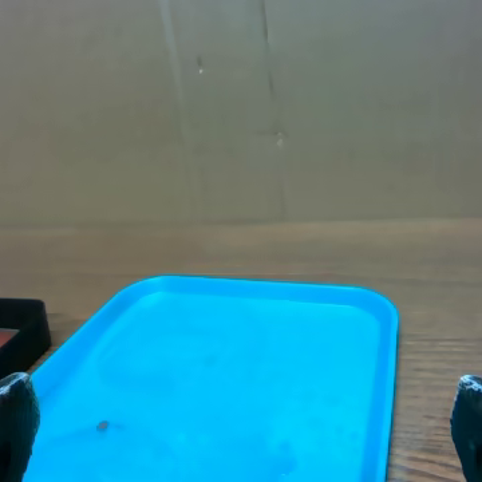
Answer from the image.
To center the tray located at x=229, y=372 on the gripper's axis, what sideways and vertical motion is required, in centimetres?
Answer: left: 1 centimetre; down: 18 centimetres
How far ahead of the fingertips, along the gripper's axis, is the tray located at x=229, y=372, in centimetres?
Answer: 21 centimetres
